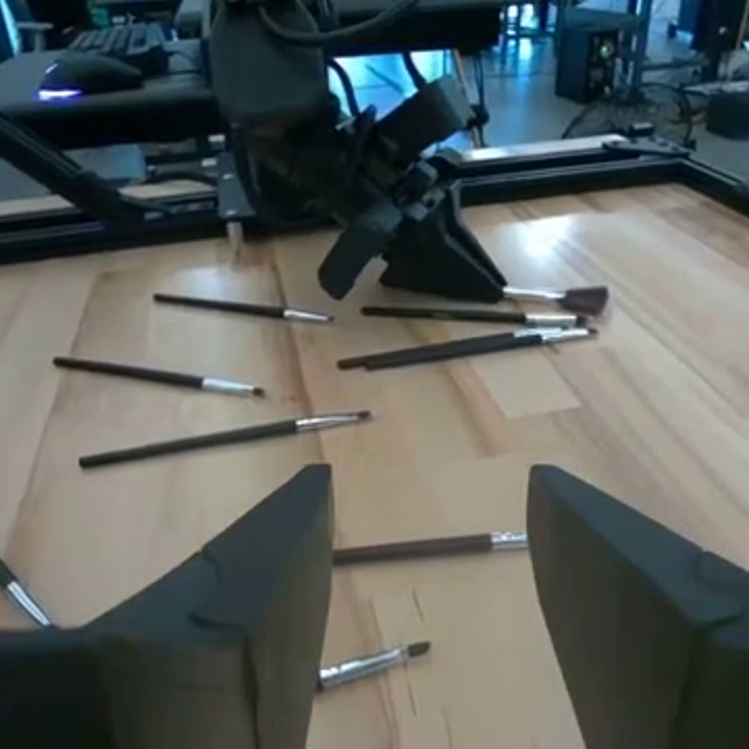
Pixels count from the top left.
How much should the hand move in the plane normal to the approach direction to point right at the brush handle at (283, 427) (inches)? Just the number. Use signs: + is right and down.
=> (-2.2, 3.3)
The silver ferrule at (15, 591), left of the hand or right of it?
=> left
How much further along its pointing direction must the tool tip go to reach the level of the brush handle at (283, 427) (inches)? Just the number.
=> 8.2
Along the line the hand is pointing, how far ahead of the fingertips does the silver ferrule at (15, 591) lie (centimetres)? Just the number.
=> 11.3
